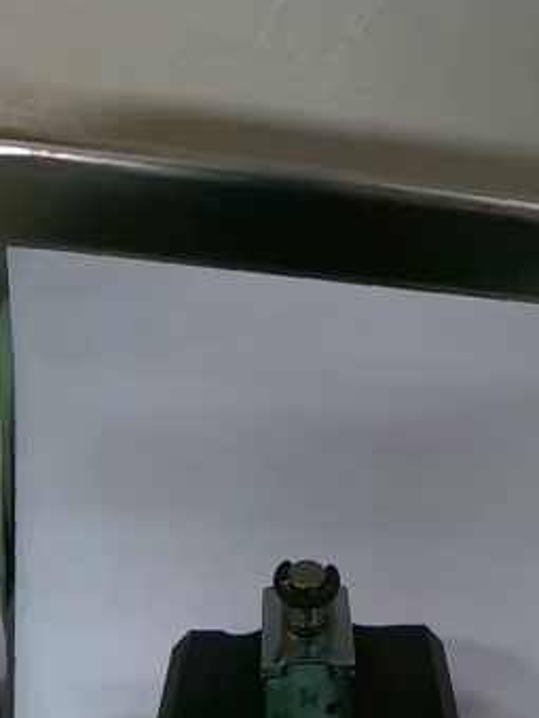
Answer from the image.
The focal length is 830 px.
Not the pixel distance, the real one: how far is the surface at (x=269, y=505) from the surface at (x=502, y=58)?
a) 82 mm
b) 140 mm
a)
The surface at (x=514, y=347) or the surface at (x=155, y=632): which one is farther away from the camera?
a) the surface at (x=155, y=632)
b) the surface at (x=514, y=347)
a)
i need the depth for the surface at (x=406, y=195)
a) 48 mm
b) 28 mm
c) 82 mm
d) 142 mm
c)
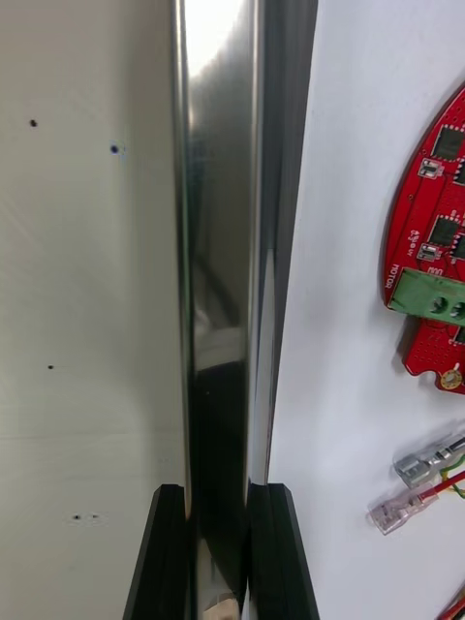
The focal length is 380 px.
Not the pixel distance, the real one: how far is the surface at (x=442, y=598) from the surface at (x=357, y=15)?
a) 425 mm
b) 64 mm
c) 120 mm
d) 226 mm
d)
The surface at (x=364, y=33) or the surface at (x=201, y=93): which one is farther away from the camera?
a) the surface at (x=364, y=33)
b) the surface at (x=201, y=93)
a)
i need the depth for the surface at (x=101, y=95)
a) 155 mm
b) 88 mm
b)
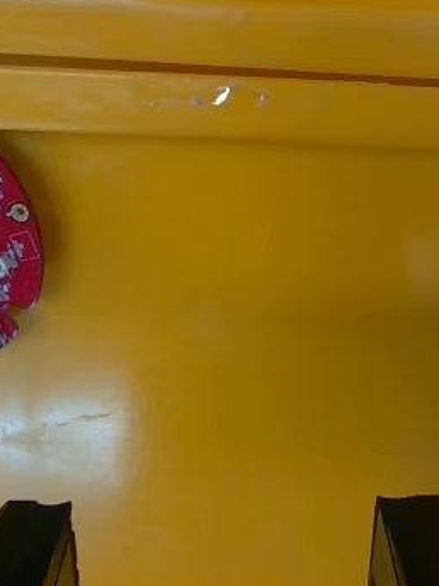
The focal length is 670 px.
Not the pixel distance, the real one: how far is the surface at (x=412, y=271) from the surface at (x=28, y=360)?
a) 256 mm
b) 449 mm
c) 146 mm
d) 788 mm
c)
i need the depth for the surface at (x=176, y=36)
a) 145 mm
b) 76 mm
a)
